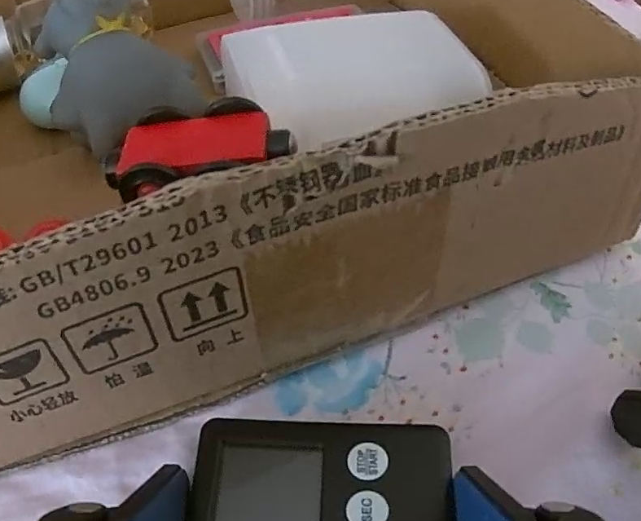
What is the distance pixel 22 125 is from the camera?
0.256m

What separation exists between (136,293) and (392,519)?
8.0cm

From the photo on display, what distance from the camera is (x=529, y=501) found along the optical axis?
0.495ft

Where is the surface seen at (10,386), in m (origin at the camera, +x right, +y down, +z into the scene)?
(-0.074, 0.029, 0.130)

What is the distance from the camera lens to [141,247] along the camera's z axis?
0.395ft

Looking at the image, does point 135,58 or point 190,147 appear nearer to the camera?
point 190,147

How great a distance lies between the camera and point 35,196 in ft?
0.697

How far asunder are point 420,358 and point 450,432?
2.7 cm

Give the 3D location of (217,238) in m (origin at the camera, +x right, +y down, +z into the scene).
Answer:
(-0.022, -0.005, 0.128)

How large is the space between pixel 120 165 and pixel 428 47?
0.113 meters

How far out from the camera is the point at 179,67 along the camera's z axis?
221 mm

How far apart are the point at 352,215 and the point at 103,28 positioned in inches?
5.40

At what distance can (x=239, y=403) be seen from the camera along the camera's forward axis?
17.2 cm

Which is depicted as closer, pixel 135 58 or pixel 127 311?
pixel 127 311

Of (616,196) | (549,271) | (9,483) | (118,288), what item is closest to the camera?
(118,288)

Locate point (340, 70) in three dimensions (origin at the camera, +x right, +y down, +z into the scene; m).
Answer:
(0.006, -0.062, 0.191)

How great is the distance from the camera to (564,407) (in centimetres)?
17.1

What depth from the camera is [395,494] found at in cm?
13.9

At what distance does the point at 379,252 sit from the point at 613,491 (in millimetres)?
97

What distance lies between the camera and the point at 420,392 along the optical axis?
0.175 m

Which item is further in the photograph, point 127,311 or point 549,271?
point 549,271

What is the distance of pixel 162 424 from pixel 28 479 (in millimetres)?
44

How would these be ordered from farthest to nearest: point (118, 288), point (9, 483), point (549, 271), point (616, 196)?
point (549, 271), point (616, 196), point (9, 483), point (118, 288)
